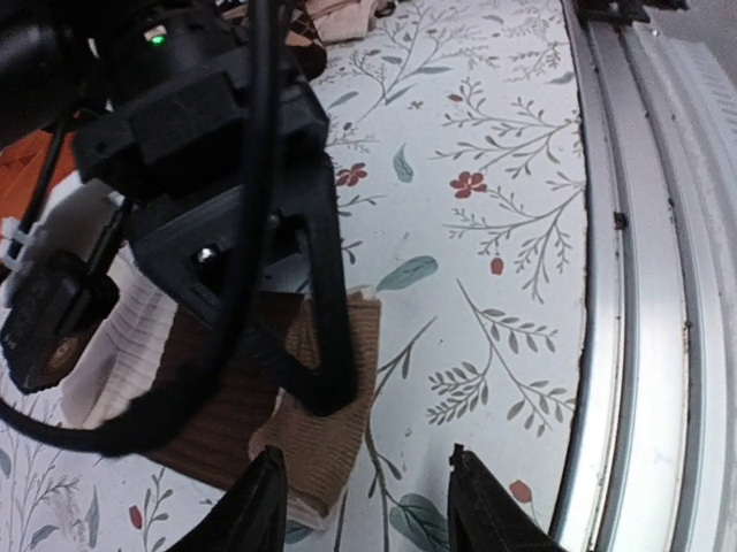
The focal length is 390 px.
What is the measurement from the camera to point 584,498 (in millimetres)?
98

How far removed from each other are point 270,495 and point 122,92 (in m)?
0.13

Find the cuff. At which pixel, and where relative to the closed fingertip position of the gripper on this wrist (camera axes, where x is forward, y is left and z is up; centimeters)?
(328, 449), offset (2.4, 1.2, -0.6)

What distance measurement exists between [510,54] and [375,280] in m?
0.21

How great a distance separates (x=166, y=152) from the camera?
0.08 meters

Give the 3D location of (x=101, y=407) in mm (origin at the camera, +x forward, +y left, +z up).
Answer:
(163, 136, -71)

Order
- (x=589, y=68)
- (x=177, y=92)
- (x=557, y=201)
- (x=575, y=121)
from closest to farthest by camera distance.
(x=177, y=92) → (x=557, y=201) → (x=575, y=121) → (x=589, y=68)

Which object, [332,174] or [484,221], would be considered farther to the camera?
[484,221]

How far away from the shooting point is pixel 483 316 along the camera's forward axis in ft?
0.47

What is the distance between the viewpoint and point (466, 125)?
0.21 metres

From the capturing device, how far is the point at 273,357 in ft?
0.38

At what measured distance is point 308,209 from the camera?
11.2cm

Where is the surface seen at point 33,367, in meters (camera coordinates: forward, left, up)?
(0.099, 0.114, -0.033)

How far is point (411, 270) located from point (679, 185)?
14.3 cm

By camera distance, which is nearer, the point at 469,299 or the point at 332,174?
the point at 332,174

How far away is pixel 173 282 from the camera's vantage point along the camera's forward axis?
103 millimetres

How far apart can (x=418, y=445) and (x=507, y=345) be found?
4.8cm

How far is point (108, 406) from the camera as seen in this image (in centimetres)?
16.3
